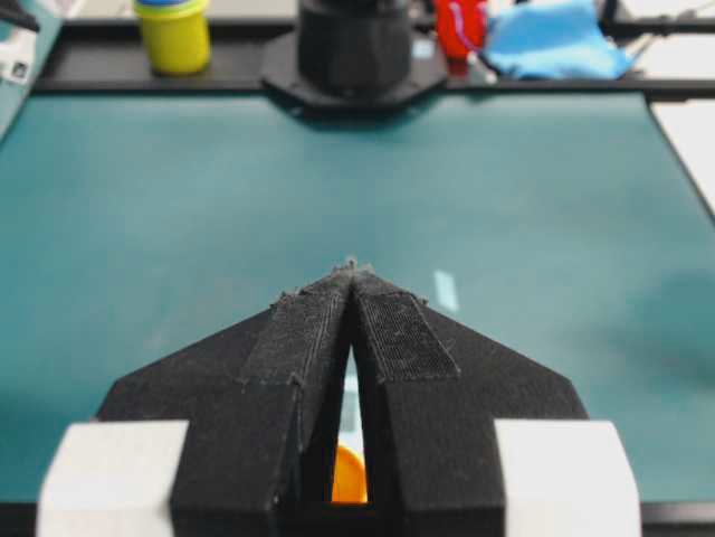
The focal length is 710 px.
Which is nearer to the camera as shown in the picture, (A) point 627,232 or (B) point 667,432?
(B) point 667,432

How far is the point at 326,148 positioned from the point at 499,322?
0.929 feet

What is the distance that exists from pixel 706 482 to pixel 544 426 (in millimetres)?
424

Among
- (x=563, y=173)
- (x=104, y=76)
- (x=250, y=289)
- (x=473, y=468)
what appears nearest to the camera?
(x=473, y=468)

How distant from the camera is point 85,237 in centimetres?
59.7

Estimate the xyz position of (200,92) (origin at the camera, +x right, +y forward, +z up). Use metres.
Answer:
(-0.162, 0.797, 0.192)

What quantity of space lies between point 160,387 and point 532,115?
75.2 cm

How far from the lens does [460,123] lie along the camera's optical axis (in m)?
0.754

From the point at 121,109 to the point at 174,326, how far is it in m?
0.349

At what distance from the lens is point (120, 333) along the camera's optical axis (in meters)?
0.510

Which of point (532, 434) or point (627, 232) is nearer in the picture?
point (532, 434)

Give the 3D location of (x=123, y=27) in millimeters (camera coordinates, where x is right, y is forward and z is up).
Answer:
(-289, 925, 309)

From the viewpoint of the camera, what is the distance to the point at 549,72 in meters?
0.833

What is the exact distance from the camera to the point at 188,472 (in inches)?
2.30

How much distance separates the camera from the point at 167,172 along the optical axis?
2.220ft

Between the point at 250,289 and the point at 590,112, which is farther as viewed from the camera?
the point at 590,112

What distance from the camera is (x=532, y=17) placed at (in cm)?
88.5

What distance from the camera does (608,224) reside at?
622mm

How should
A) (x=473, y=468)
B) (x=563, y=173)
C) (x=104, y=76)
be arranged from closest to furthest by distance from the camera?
(x=473, y=468) < (x=563, y=173) < (x=104, y=76)

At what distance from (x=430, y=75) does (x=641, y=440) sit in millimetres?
491

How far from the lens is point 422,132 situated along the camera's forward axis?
73.9 centimetres

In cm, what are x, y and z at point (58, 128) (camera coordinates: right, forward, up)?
(-29.5, 73.2, 14.0)

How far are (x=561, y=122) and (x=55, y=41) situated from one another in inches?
24.73
